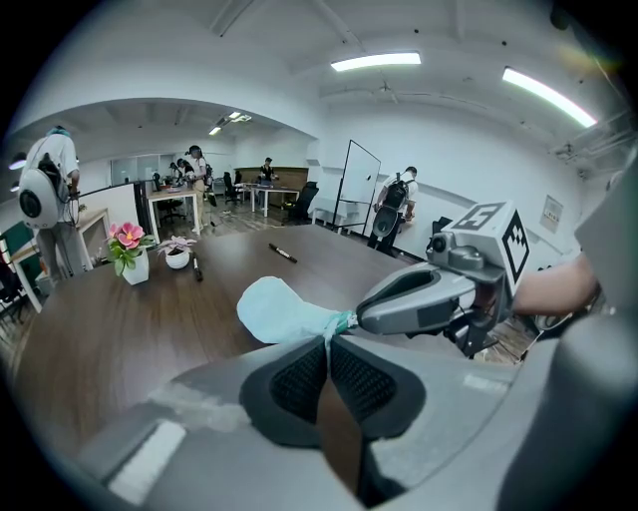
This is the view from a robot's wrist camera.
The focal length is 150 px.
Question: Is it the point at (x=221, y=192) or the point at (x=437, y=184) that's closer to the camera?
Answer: point at (x=437, y=184)

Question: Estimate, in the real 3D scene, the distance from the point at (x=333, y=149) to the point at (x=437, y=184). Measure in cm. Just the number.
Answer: 230

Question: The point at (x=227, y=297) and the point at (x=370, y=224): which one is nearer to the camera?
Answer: point at (x=227, y=297)

